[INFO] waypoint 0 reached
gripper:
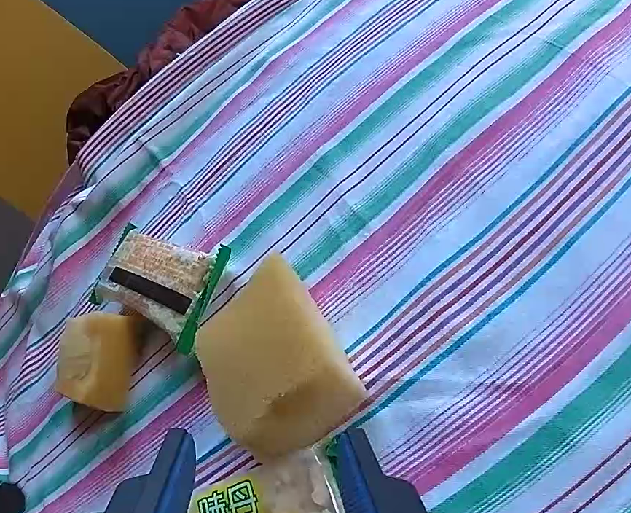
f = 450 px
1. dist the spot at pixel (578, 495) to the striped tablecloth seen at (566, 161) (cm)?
Roughly 13.7 cm
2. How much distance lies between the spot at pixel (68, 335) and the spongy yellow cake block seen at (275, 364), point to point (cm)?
Roughly 17.2 cm
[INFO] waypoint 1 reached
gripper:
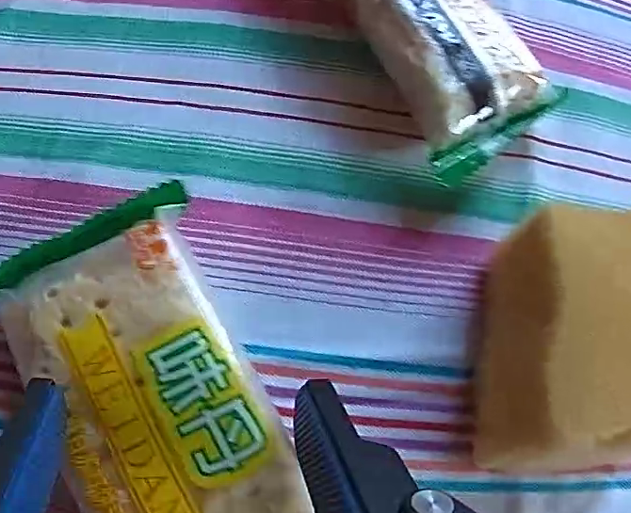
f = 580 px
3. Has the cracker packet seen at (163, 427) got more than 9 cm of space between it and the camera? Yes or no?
Yes
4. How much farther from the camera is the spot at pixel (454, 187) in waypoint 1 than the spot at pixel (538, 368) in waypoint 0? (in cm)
2.6 cm
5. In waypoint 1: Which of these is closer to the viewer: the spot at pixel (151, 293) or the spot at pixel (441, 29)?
The spot at pixel (151, 293)
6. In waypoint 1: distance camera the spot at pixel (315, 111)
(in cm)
Roughly 17.4 cm
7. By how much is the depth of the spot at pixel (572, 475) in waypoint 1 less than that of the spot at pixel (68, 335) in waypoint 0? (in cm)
10.8 cm
